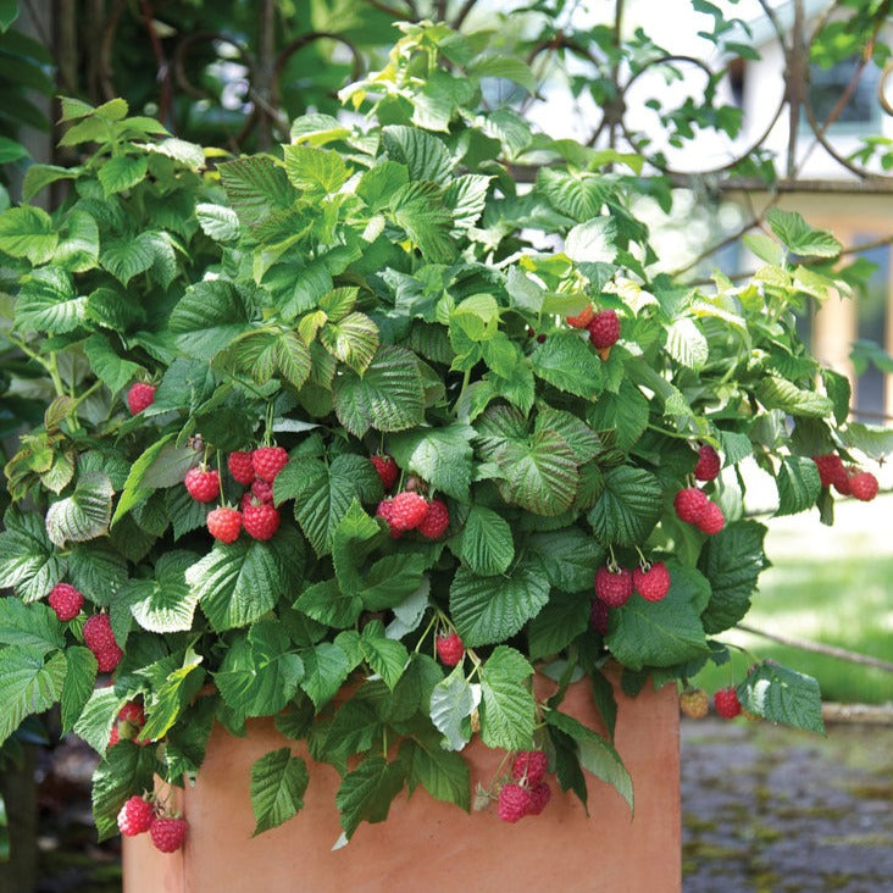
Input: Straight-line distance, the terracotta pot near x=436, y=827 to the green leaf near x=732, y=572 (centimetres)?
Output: 28
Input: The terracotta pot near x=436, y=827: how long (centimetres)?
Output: 38
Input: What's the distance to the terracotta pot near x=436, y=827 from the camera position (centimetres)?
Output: 123
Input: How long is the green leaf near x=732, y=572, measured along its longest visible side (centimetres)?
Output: 8
